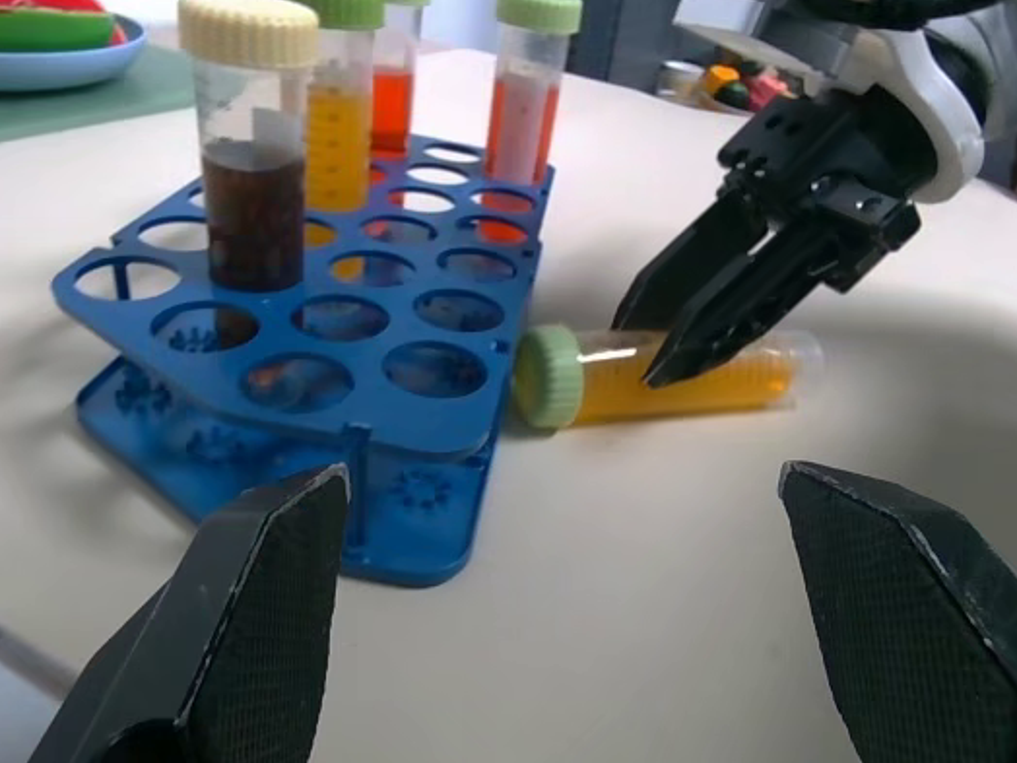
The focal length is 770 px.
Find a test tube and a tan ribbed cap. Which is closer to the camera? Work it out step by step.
Test tube: pixel (400, 51), depth ≈ 32.3 cm
Tan ribbed cap: pixel (231, 28), depth ≈ 18.5 cm
Comparison: 18.5 < 32.3
Closer: tan ribbed cap
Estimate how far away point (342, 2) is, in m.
0.243
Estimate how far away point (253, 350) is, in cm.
20.7
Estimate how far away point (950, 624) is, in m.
0.067
